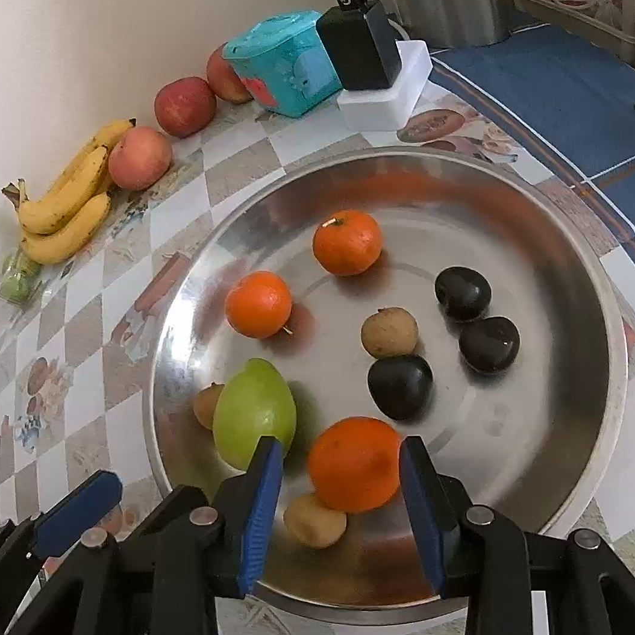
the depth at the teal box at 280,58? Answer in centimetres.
22.5 cm
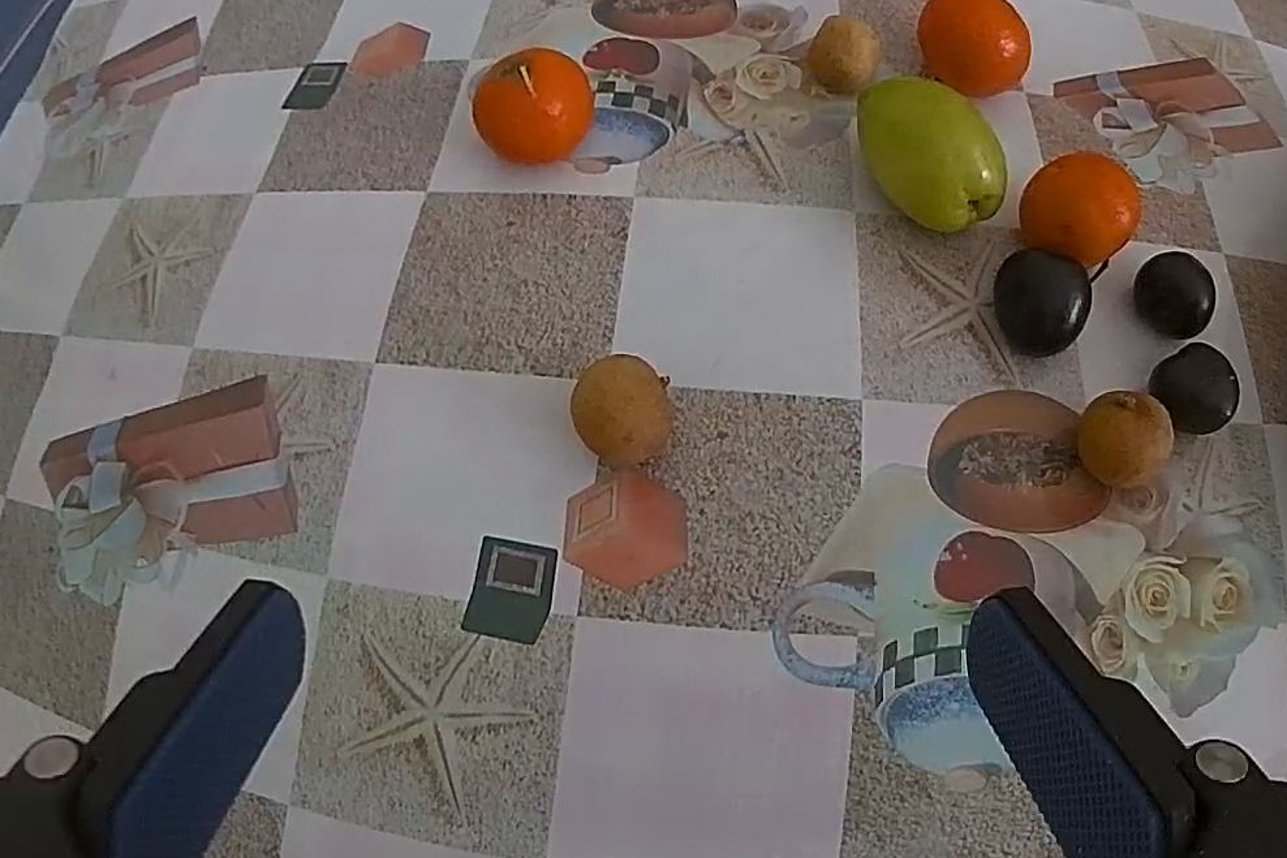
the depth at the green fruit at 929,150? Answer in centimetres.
19.9 cm
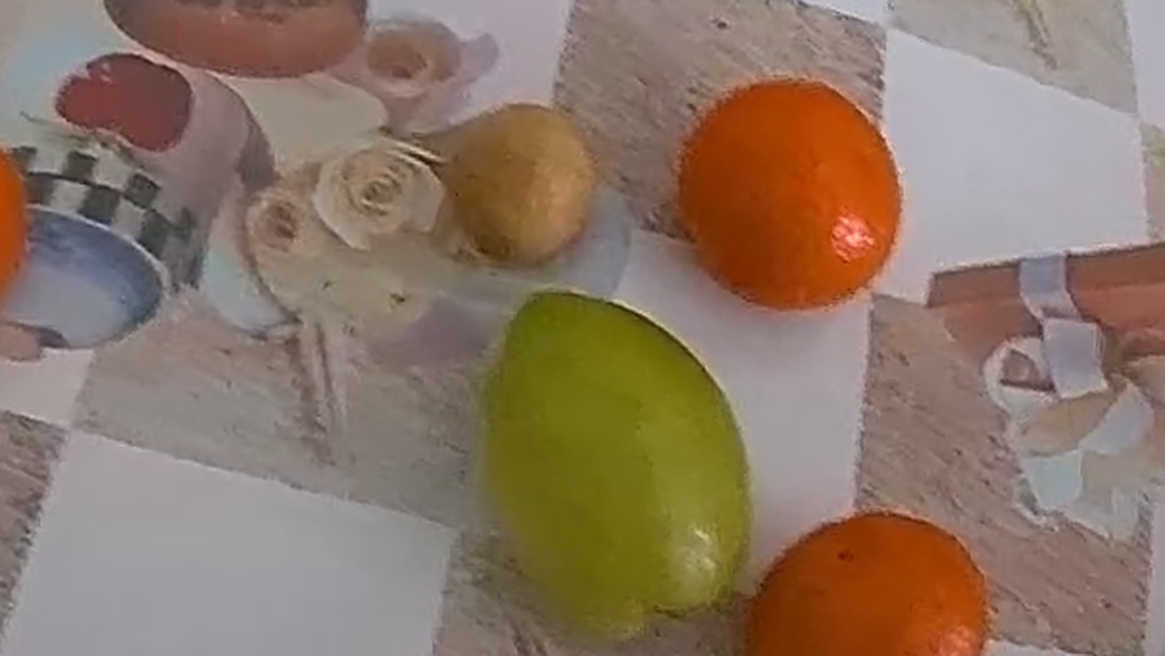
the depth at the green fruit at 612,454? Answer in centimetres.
16.0 cm
